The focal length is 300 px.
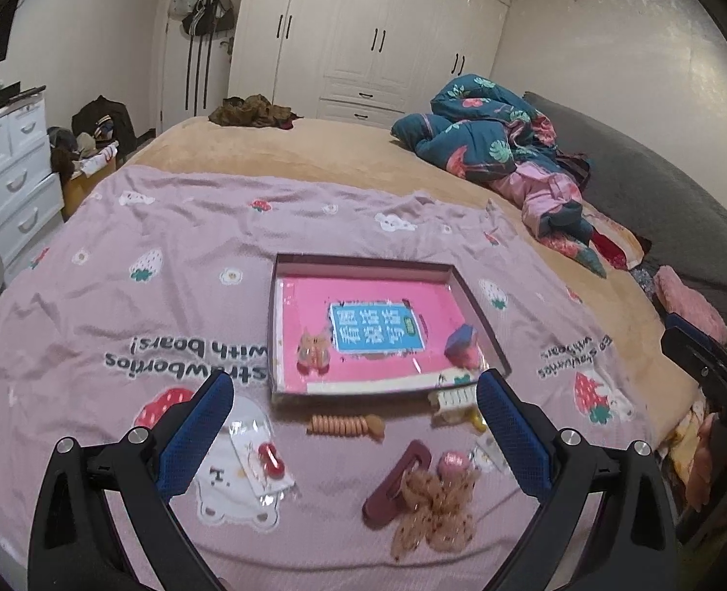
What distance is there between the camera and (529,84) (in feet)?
5.99

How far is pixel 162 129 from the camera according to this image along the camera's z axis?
2348mm

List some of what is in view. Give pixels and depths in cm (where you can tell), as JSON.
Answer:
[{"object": "maroon clip", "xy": [398, 483], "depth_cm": 24.5}, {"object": "carded red earrings", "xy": [269, 464], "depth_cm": 23.3}, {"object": "pink sheet", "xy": [110, 298], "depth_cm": 31.1}, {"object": "frilly scrunchie", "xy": [434, 512], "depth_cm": 22.1}, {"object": "spiral tie", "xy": [346, 425]}, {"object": "tray", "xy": [276, 332]}]

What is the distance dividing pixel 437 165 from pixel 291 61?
69.66 inches

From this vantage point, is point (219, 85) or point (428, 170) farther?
point (219, 85)

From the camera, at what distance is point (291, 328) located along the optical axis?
0.38 m

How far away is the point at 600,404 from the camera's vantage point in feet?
1.21

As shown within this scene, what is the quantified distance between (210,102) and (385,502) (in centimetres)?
344.1

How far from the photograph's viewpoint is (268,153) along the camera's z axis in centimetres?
88.1

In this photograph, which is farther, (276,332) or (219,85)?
(219,85)

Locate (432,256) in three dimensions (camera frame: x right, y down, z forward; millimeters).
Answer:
(136, -77, 581)

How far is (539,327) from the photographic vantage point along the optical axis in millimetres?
483

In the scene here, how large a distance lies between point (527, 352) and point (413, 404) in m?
0.24

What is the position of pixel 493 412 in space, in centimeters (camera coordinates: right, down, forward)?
(4.8, 4.3, 9.8)

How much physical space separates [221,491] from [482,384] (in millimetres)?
247

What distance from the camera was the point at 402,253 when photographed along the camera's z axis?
1.827 ft

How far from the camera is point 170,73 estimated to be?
1944 mm
